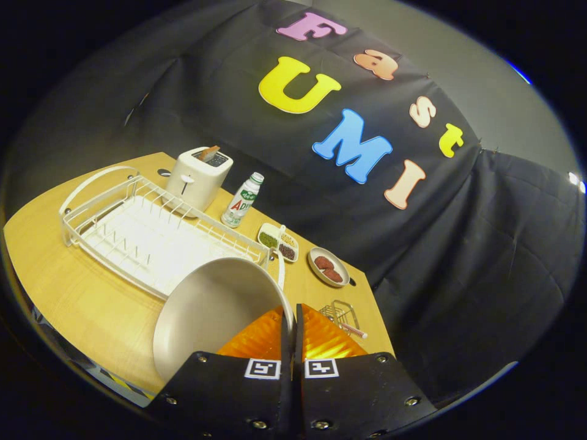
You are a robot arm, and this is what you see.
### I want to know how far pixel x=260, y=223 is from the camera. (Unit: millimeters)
735 mm from the camera.

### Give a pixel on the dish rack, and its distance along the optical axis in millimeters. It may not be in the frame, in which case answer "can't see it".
x=144, y=235, 352 mm

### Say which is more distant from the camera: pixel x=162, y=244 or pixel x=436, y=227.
pixel x=436, y=227

